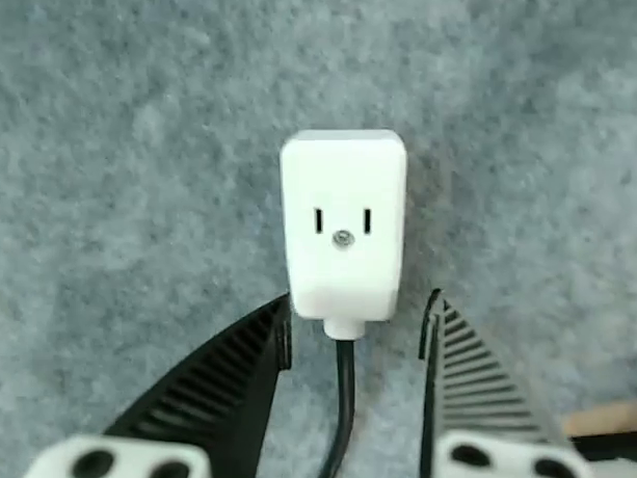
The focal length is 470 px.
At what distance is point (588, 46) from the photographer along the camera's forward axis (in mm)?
115

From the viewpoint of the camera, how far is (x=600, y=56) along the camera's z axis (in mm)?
116

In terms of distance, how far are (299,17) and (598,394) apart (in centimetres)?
14.4

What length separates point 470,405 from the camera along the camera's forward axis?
0.281 ft

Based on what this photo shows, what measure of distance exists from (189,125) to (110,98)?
2.2 cm

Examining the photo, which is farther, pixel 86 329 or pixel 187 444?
pixel 86 329

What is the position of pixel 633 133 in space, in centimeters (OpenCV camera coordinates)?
(8.1, -2.7, 12.2)

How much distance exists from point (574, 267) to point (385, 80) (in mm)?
76

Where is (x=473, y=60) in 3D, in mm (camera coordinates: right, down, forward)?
(39, -44, 118)

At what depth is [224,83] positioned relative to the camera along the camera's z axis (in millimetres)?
124

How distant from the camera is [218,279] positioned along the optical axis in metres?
0.146

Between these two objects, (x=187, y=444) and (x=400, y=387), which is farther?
(x=400, y=387)

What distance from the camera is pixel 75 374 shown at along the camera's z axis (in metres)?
0.163

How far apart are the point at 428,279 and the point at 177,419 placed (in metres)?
0.083

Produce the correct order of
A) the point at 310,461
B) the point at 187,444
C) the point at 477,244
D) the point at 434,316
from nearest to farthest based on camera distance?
the point at 187,444, the point at 434,316, the point at 477,244, the point at 310,461

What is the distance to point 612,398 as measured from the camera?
0.494 ft

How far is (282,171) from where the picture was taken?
0.114 m

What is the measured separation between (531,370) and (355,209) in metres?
0.083

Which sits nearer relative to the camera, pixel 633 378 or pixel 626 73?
pixel 626 73

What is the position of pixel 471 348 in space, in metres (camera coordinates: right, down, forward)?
(0.033, 0.024, 0.102)

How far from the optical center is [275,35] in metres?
0.119

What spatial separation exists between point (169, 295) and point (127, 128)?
52 millimetres

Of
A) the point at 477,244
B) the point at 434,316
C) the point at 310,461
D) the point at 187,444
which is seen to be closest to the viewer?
the point at 187,444
